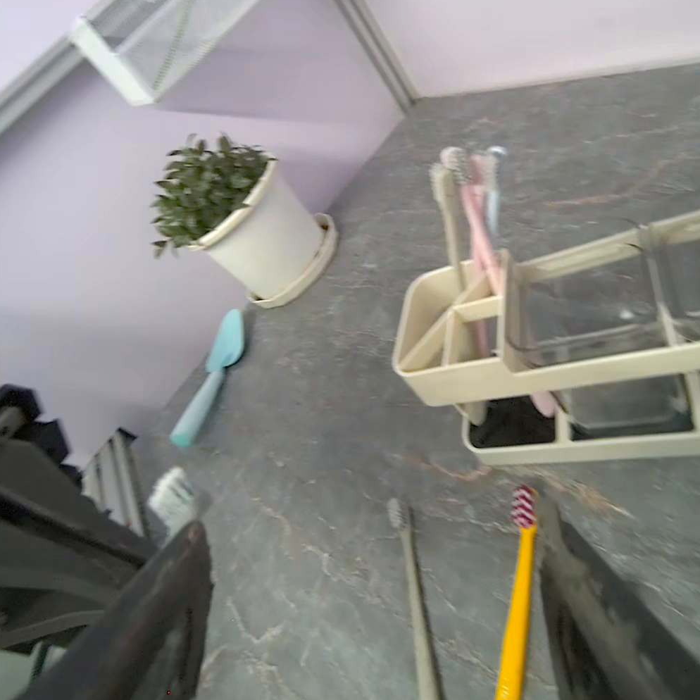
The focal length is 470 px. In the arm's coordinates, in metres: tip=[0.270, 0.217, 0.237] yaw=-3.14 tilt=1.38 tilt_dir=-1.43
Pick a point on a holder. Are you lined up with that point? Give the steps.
Holder: at (644, 370)
Going straight down, the gripper lands: below the image
Offset right in the image ≈ 0.063 m
Offset up in the image ≈ 0.111 m
Image right, in the arm's axes = (cos(yaw), sin(yaw)) = (cos(-3.14), sin(-3.14)) = (-1.000, -0.002)
Image up, in the arm's axes = (-sin(yaw), cos(yaw)) = (0.002, -1.000)
Move = offset right × image right + offset up × image up = 0.063 × (-1.000, -0.002) + 0.111 × (0.002, -1.000) = (-0.063, -0.111) m
Target = tip + move = (0.270, 0.217) + (-0.063, -0.111) = (0.207, 0.106) m
Distance to move = √((-0.063)² + (-0.111)²) = 0.128 m
Lined up (within 0.02 m)? 0.128 ≥ 0.02, so no
